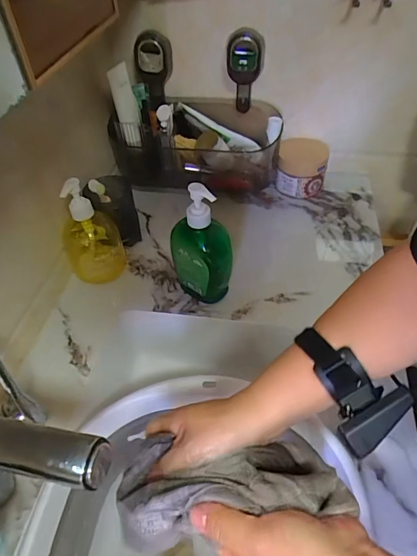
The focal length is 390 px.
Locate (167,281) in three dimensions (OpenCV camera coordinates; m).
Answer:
(-0.064, 0.005, 0.625)

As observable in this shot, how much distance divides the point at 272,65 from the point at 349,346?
1.674 ft

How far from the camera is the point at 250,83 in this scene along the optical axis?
2.173 ft

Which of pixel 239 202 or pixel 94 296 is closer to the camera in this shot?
pixel 94 296

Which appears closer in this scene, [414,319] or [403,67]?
[414,319]

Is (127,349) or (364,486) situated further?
(127,349)

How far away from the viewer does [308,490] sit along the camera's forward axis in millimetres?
306

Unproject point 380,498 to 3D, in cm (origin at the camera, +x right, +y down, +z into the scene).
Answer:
(17.6, 22.4, 41.3)

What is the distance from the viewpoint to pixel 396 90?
2.122 feet

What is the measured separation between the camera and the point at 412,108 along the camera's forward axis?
2.180ft

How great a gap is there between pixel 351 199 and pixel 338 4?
12.65 inches

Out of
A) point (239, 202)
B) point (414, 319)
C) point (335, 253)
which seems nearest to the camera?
point (414, 319)

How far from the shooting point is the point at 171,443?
35.9 centimetres

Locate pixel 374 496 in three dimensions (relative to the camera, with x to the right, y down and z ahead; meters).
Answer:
(0.170, 0.223, 0.414)

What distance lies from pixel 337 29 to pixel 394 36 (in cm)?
8.8

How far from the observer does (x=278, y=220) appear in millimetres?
714

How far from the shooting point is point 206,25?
0.627m

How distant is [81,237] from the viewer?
0.628m

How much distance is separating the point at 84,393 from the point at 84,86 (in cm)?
45.8

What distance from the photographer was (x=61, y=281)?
606 millimetres

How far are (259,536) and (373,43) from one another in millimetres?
669

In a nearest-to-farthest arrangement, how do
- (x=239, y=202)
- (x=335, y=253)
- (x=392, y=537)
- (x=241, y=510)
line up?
1. (x=241, y=510)
2. (x=392, y=537)
3. (x=335, y=253)
4. (x=239, y=202)

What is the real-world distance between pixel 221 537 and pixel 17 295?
41.3cm
